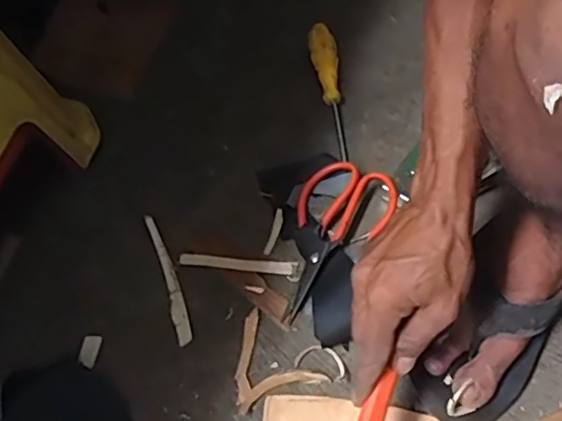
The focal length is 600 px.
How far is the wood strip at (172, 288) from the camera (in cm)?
58.9
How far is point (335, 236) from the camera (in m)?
0.584
